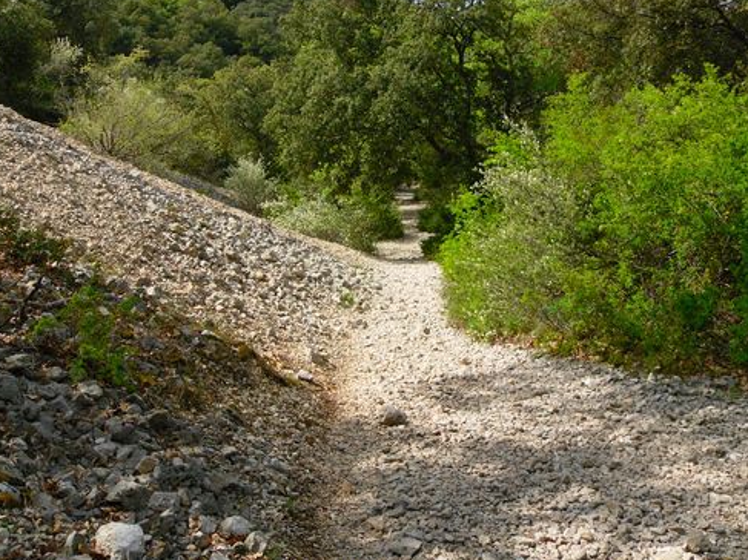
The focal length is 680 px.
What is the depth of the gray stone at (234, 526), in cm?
390.6
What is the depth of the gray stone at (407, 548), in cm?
416.4
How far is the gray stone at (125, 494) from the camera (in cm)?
368.8
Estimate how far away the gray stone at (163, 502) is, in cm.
379.1
